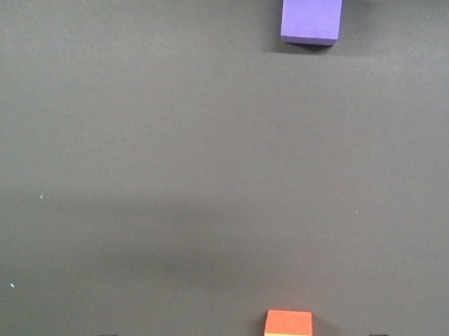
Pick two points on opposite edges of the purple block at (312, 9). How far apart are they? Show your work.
Real size ≈ 5.9 cm
Edges: (283, 7), (340, 12)
Size in pixels = √((340 − 283)² + (12 − 7)²) = 57 px
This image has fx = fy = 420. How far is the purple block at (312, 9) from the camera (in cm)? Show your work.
Distance from the camera = focal length × real size / size in pixels = 420 × 5.9 / 57 = 43.5 cm
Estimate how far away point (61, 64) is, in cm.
53.7
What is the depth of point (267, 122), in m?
0.530
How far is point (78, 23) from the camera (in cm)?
52.3
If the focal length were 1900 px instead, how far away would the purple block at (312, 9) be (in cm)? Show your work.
Distance from the camera = focal length × real size / size in pixels = 1900 × 5.9 / 57 = 196.7 cm
